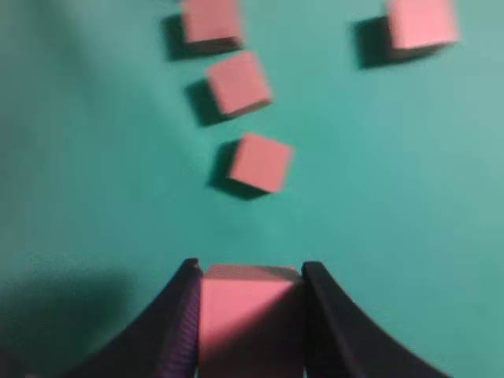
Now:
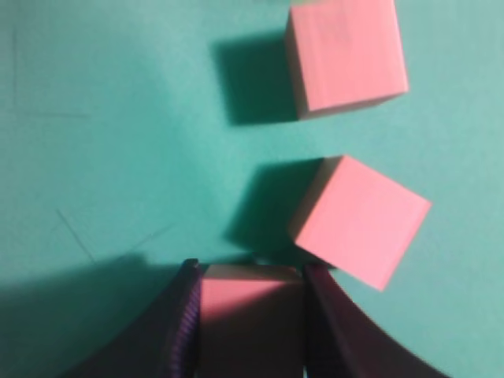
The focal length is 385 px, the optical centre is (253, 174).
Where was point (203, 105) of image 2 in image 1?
[185, 120]
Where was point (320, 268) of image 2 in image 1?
on the gripper
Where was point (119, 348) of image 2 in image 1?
on the gripper
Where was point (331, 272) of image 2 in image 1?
[265, 194]
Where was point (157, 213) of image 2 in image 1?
[172, 179]
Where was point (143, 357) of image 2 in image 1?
on the gripper
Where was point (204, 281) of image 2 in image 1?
on the gripper
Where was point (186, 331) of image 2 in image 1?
on the gripper
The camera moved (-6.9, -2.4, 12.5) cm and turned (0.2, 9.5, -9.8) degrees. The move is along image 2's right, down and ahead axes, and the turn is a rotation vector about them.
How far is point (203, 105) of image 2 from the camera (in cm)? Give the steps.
Match in image 1: (185, 120)
Lens distortion: small
With the camera's turn undone = (185, 120) rotated by (-0.2, -9.5, 9.8) degrees = (128, 102)
Parallax in x = 128 - 203 = -75 px
Pixels from centre = 128 - 253 = -125 px
Depth = (focal length · move right - pixels from centre · move ahead) / parallax = (385 · (-6.9) - (-125) · 12.5) / (-75) = (-2656.5 - (-1562.5)) / (-75) = -1094 / (-75) = 14.6 cm
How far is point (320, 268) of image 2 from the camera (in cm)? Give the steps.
Match in image 1: it moves with the camera, so can't triangulate
Estimated depth ≈ 10.9 cm
